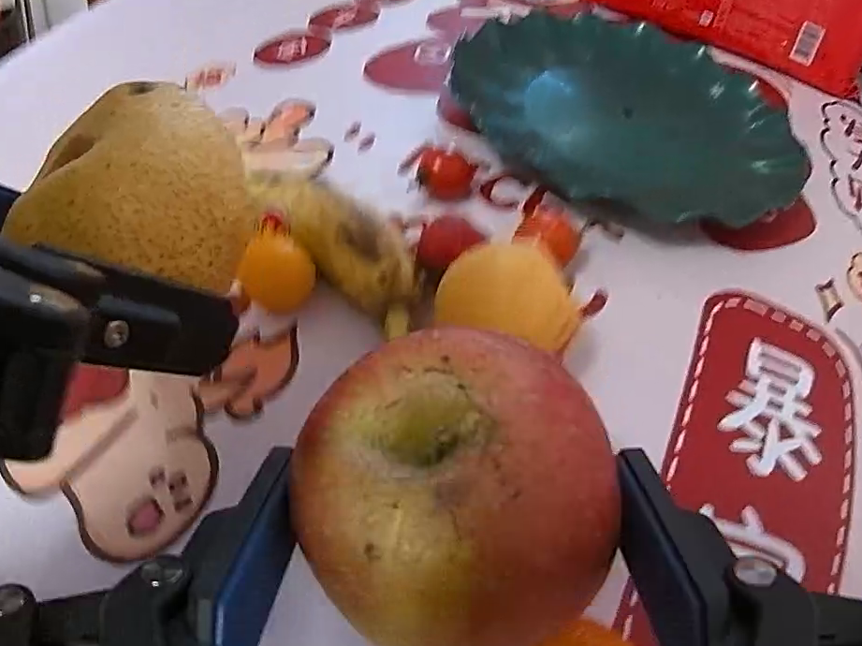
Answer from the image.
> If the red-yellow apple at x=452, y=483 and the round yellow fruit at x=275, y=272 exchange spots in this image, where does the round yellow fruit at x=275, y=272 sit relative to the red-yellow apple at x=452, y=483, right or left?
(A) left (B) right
B
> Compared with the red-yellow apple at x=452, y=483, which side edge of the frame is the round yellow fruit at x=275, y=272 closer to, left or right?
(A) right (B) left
B
